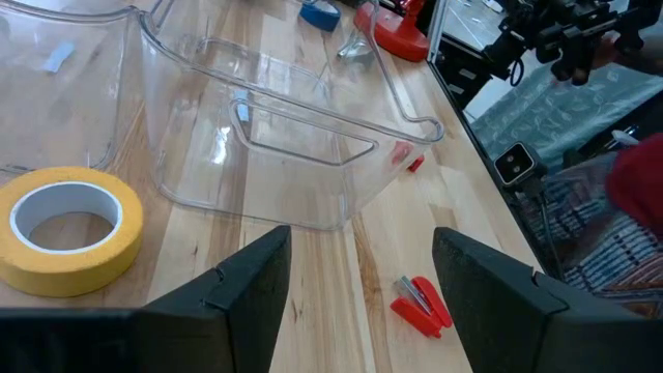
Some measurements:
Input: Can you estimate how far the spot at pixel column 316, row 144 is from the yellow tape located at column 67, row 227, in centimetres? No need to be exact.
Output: 14 centimetres
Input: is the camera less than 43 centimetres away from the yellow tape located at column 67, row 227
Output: yes
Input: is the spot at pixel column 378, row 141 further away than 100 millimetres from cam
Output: yes
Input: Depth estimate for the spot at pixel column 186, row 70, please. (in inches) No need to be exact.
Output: 6 inches
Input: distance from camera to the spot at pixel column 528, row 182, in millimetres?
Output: 459 millimetres
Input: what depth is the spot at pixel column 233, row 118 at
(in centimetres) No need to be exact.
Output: 17 centimetres
